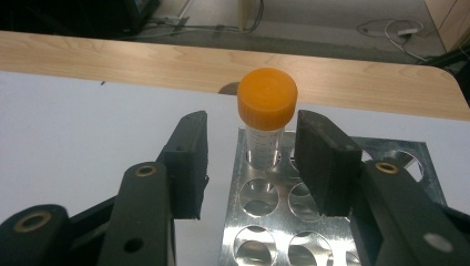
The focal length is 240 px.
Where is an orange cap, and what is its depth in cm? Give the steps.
Position in the image: (266, 93)
Edges: (267, 68), (267, 130)
Span in the image = 130 − 68 = 62 px
True span ≈ 2.2 cm
Distance from the camera = focal length × true span ÷ span in the image = 240 × 2.2 ÷ 62 = 8.5 cm
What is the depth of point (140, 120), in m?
0.24
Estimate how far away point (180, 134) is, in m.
0.08
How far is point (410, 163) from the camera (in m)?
0.12
